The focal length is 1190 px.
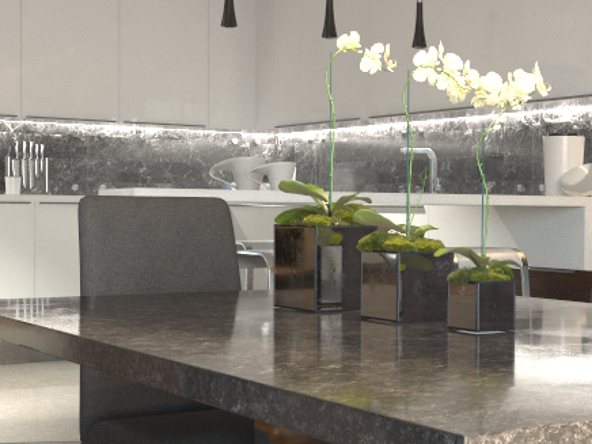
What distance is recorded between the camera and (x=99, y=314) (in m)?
2.06

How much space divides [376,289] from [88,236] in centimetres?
102

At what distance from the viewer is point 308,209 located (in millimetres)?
2123

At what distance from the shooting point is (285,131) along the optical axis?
328 inches

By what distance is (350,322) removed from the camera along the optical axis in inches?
74.8

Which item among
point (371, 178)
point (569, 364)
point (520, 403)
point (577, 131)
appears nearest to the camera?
point (520, 403)

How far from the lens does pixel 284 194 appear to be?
13.9ft

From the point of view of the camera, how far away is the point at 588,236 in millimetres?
4960

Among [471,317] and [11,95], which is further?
[11,95]

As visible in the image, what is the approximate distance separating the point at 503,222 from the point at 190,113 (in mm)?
3194

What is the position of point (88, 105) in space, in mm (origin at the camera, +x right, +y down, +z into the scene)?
(-1276, -729, 7745)

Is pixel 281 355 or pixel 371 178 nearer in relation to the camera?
pixel 281 355

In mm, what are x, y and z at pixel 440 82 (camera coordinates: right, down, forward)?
(244, -236, 2006)

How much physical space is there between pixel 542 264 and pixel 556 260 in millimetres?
91

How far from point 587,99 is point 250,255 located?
7.37 feet

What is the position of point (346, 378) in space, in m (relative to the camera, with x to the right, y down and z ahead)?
(0.05, 0.17, 1.28)

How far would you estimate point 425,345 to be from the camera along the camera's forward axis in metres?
1.58

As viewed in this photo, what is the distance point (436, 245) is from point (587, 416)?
91cm

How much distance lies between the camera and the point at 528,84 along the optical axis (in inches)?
71.5

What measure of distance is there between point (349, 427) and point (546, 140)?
4.40 meters

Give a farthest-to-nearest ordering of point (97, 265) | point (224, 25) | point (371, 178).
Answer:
point (371, 178)
point (224, 25)
point (97, 265)

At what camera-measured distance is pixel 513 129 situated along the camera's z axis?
21.0 ft

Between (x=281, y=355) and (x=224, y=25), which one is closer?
(x=281, y=355)
